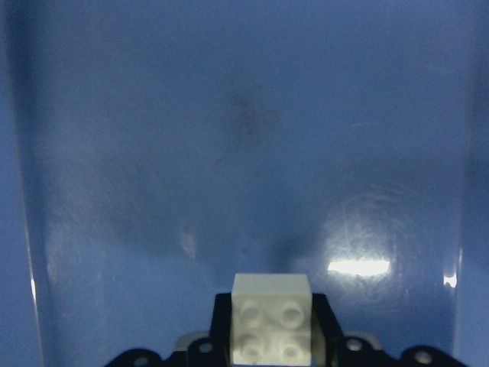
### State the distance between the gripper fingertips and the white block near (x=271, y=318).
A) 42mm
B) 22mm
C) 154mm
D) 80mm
B)

